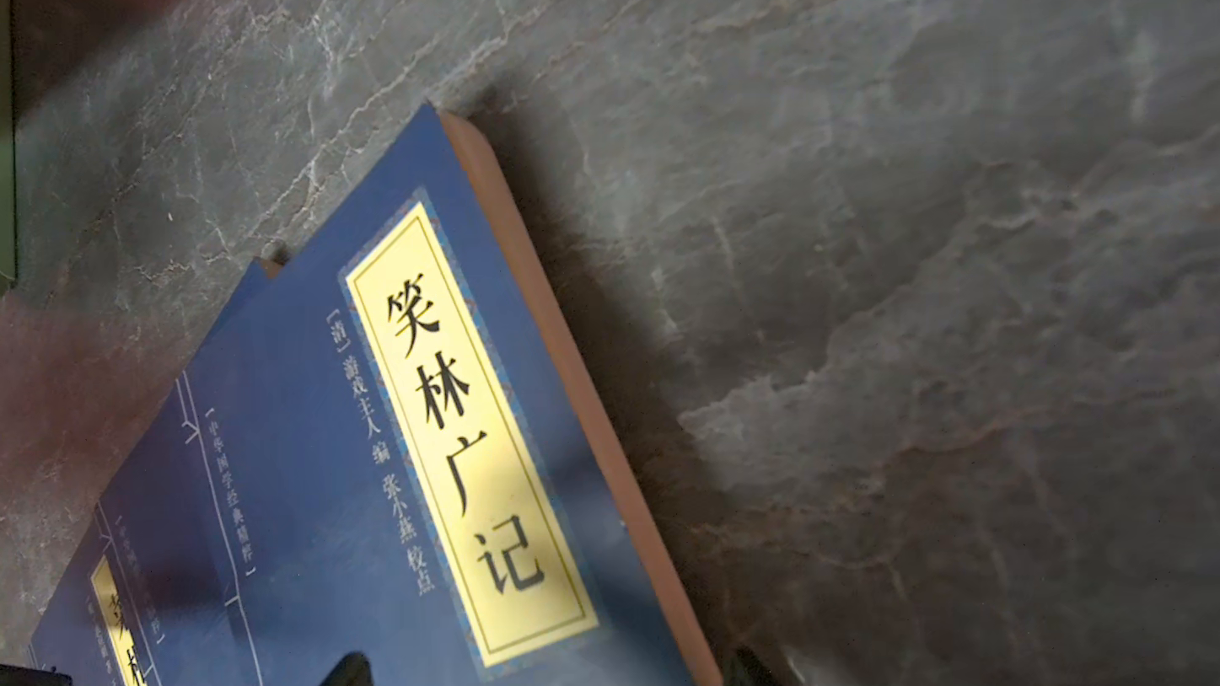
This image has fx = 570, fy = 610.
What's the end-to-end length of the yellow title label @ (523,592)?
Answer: Approximately 9.0 centimetres.
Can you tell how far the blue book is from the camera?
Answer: Approximately 13.6 centimetres.
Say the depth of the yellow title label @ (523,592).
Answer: Approximately 11.4 centimetres.
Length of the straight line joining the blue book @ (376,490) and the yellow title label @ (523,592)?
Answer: Approximately 4.5 centimetres.
